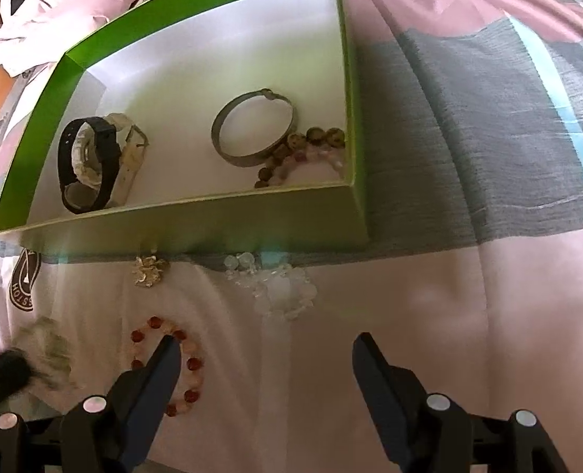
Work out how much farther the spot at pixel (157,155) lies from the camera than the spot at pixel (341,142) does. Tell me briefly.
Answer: Just about 54 mm.
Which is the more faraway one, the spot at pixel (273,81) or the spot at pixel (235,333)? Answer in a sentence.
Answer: The farther one is the spot at pixel (273,81).
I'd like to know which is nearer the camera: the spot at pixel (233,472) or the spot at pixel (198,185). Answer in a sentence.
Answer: It's the spot at pixel (233,472).
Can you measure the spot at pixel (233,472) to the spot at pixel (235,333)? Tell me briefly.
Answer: 80 mm
